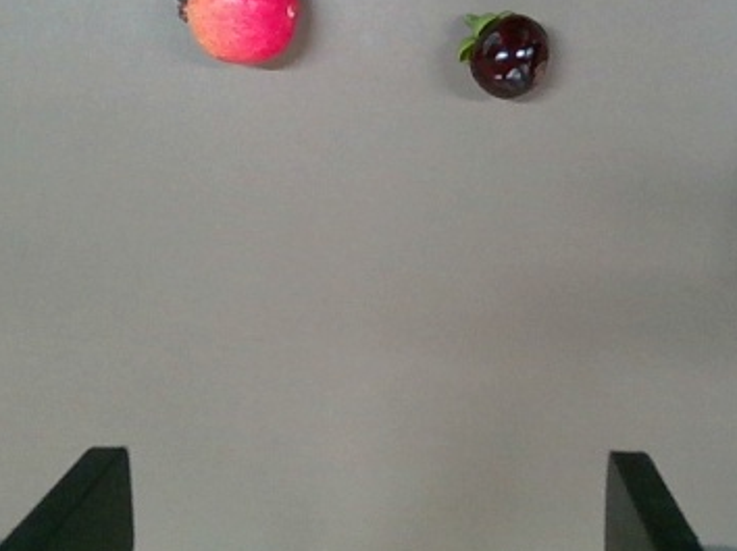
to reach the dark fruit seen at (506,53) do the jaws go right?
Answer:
Yes.
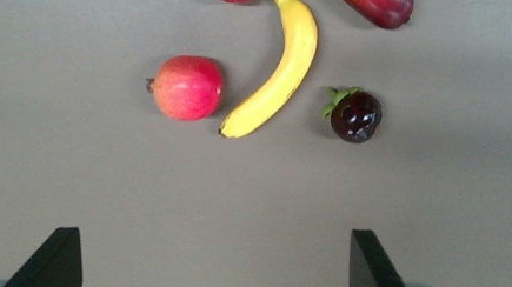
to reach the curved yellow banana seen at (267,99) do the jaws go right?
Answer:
Yes.
